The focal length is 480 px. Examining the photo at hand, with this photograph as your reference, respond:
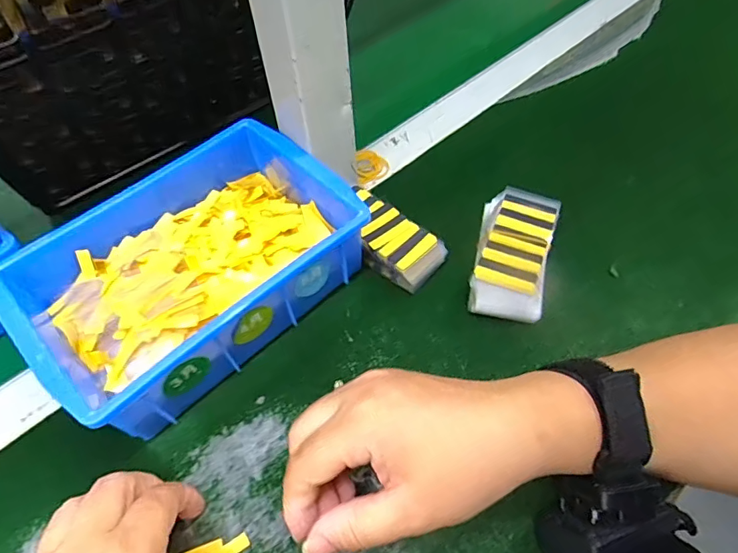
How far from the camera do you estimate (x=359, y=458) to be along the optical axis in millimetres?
197

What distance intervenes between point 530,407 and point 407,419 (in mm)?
56

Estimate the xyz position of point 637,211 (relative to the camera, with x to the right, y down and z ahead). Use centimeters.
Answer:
(20.9, -5.1, 36.7)

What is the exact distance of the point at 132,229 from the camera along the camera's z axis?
338mm

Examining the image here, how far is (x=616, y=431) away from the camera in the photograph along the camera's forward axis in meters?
0.20

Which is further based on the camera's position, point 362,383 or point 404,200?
point 404,200

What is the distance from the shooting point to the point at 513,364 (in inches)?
12.20

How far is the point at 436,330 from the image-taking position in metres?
0.32

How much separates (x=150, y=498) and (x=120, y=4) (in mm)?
257

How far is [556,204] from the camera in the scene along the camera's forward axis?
1.151 feet

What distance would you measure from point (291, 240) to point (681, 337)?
24.4 cm

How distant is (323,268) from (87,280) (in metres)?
0.16

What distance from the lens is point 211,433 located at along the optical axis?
11.57 inches

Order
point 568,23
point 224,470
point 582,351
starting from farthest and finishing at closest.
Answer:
point 568,23 → point 582,351 → point 224,470

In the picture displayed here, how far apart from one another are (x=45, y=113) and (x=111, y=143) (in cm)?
7.5

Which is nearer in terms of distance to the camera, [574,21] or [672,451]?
[672,451]

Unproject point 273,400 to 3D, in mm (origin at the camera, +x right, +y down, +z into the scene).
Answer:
(-60, 78, 304)

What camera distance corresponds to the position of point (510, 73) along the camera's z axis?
49.7cm

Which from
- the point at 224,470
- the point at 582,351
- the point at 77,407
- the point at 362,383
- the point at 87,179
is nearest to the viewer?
the point at 362,383

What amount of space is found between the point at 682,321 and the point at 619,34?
1.173ft

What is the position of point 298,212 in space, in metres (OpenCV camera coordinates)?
(-0.050, -0.045, 0.347)

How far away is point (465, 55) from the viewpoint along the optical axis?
1561mm

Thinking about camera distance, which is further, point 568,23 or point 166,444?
point 568,23
